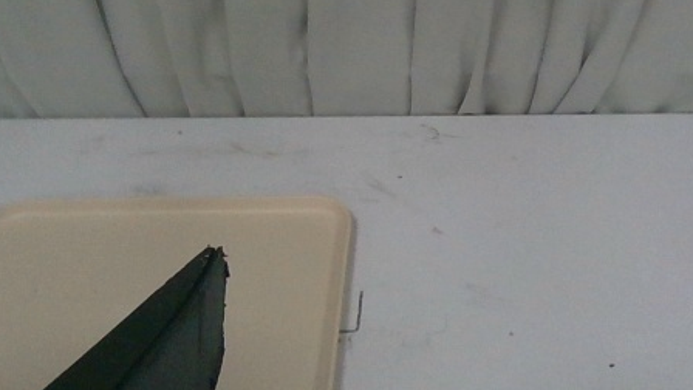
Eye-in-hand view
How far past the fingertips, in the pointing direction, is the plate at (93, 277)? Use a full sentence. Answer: Only counting the approach direction, the plate at (93, 277) is forward of the fingertip plane by 251 mm.
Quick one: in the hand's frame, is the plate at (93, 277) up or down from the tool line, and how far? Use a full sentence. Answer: The gripper's vertical error to the plate at (93, 277), expressed in its own frame, is 259 mm down.
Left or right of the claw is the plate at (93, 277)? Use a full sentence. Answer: To grasp the plate at (93, 277), the jaws have to slide left.
